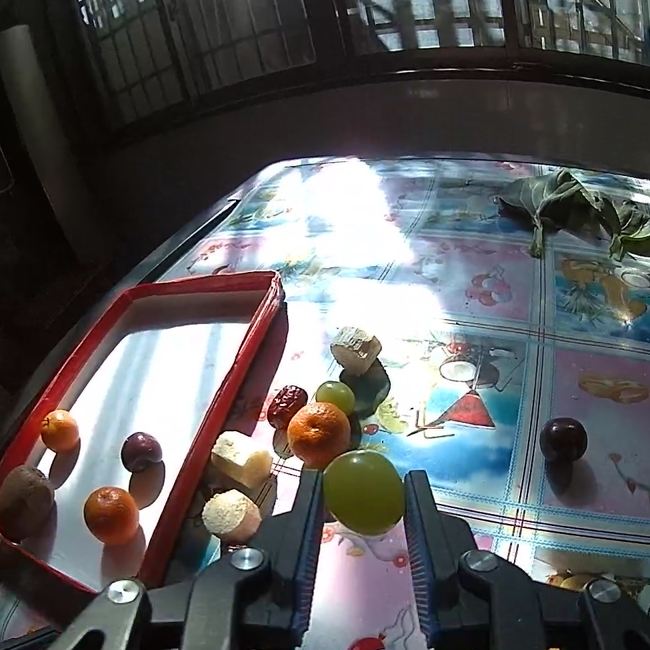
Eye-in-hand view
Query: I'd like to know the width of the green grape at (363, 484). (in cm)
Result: 2.6
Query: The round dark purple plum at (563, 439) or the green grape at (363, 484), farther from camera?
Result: round dark purple plum
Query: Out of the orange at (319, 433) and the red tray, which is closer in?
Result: orange
